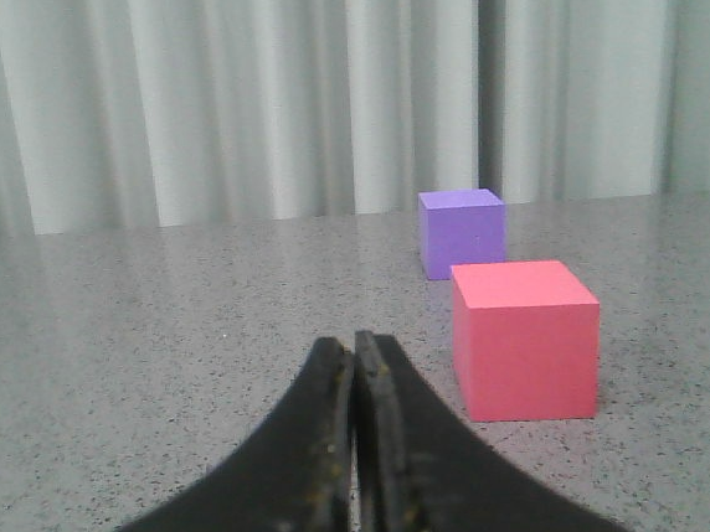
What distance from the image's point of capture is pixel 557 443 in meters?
0.282

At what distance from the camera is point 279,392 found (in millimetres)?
339

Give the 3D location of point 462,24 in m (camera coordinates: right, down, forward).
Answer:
(0.116, -0.261, 0.648)

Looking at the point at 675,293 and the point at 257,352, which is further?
the point at 675,293

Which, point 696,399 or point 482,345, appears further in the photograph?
point 696,399

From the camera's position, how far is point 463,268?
0.333m

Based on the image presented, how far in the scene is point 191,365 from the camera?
37.6 cm

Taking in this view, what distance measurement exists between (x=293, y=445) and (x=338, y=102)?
64.9cm

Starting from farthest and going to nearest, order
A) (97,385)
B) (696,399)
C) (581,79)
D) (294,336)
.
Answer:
(581,79)
(294,336)
(97,385)
(696,399)

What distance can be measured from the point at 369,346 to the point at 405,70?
2.033 ft

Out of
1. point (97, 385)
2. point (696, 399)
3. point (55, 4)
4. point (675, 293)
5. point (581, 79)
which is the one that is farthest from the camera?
point (581, 79)

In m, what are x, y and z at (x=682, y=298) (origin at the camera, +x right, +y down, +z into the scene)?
(0.226, 0.022, 0.426)

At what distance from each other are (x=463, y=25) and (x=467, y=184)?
175 millimetres

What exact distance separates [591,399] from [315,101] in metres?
0.502

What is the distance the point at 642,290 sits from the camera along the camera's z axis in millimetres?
442

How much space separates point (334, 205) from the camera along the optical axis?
0.739 meters

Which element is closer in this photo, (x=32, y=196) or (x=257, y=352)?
(x=257, y=352)

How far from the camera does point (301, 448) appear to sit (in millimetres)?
78

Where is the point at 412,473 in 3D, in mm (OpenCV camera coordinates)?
(7, 24, 71)

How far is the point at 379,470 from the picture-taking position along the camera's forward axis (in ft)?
0.282

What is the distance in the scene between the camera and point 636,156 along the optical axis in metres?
0.705

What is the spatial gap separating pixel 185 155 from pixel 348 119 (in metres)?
0.192
